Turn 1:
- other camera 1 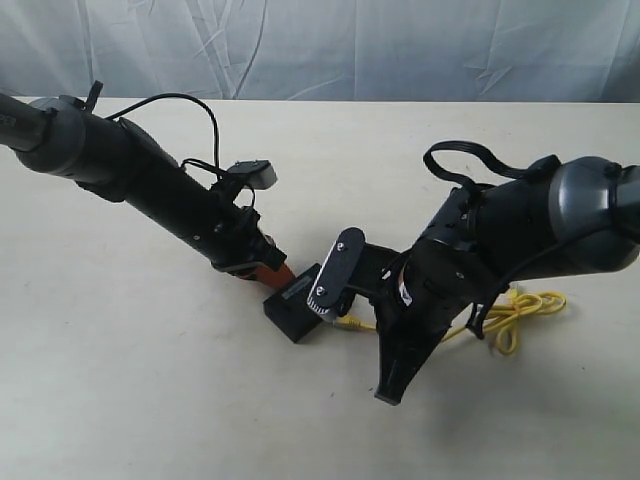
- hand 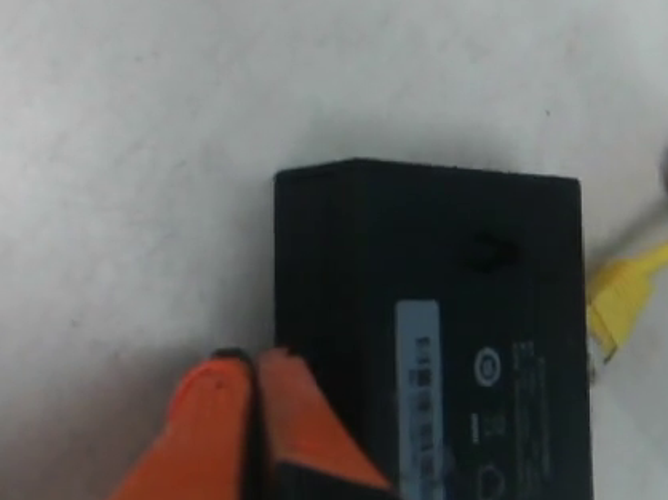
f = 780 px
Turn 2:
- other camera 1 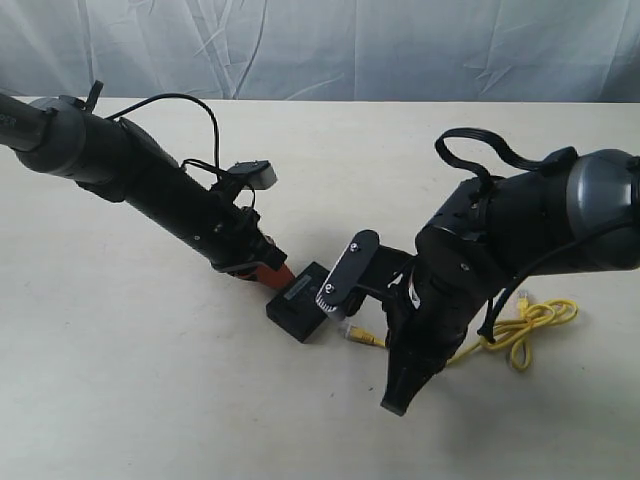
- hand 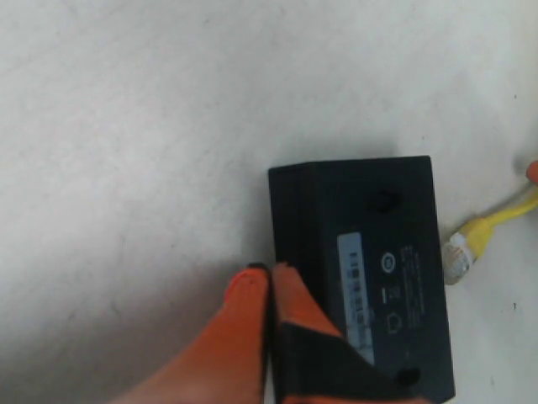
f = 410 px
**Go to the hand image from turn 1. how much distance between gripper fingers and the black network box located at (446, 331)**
It's 1.2 inches.

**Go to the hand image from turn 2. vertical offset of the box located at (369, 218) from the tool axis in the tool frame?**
Go 0.8 inches up.

